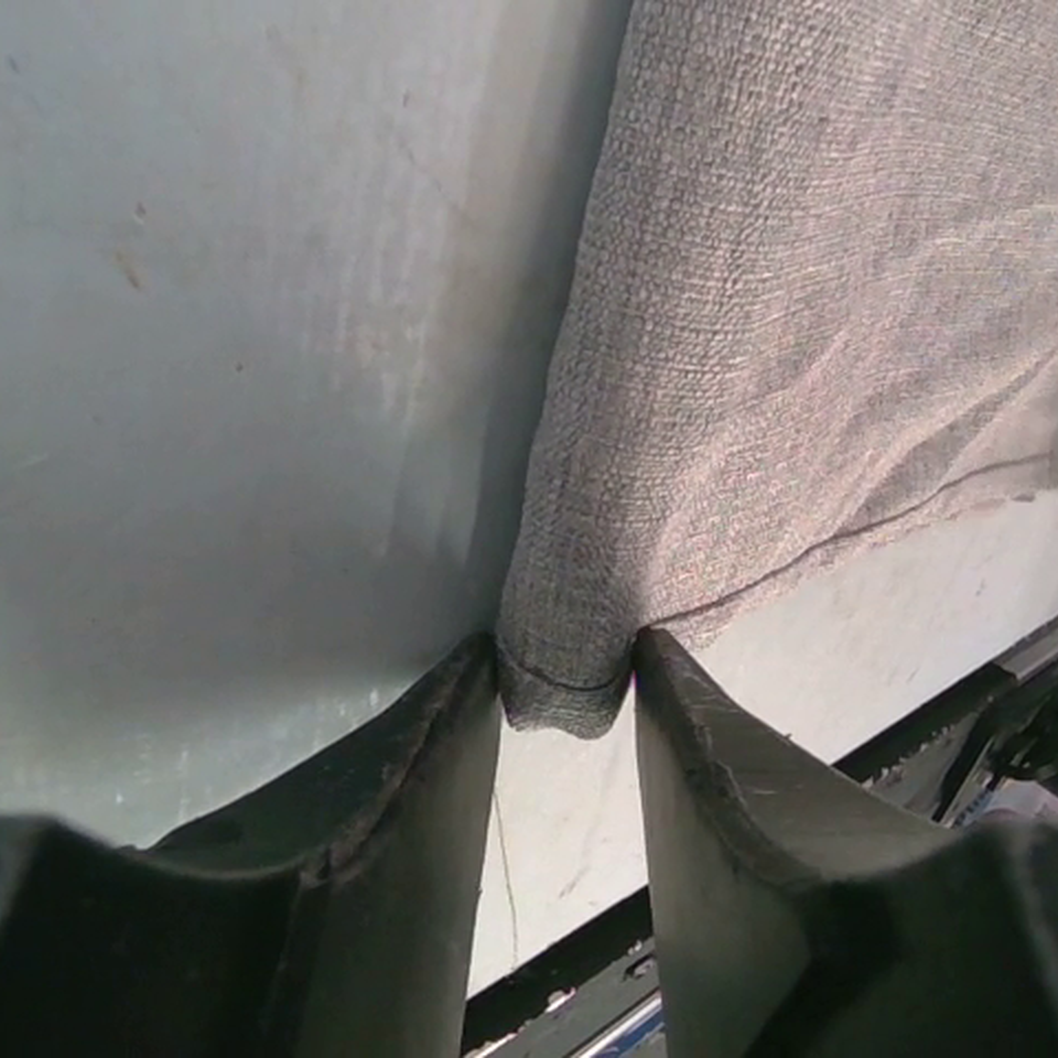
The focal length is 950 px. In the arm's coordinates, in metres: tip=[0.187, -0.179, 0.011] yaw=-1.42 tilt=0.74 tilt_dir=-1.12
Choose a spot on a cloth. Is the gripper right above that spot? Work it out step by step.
Cloth: pixel (920, 186)
Going straight down, the gripper lands at: (548, 646)
Error right in the picture ≈ 0.085 m
Error up in the picture ≈ 0.052 m
Picture right, in the arm's axes = (cos(yaw), sin(yaw)) = (cos(-1.42), sin(-1.42)) = (0.150, -0.989)
Picture up, in the arm's axes = (-sin(yaw), cos(yaw)) = (0.989, 0.150)
Move = error right × picture right + error up × picture up = 0.085 × (0.150, -0.989) + 0.052 × (0.989, 0.150) = (0.064, -0.076) m
New position = tip + move = (0.187, -0.179) + (0.064, -0.076) = (0.251, -0.255) m
Length of the move = √(0.064² + (-0.076)²) = 0.099 m
Lined up (within 0.02 m)? 0.099 ≥ 0.02, so no
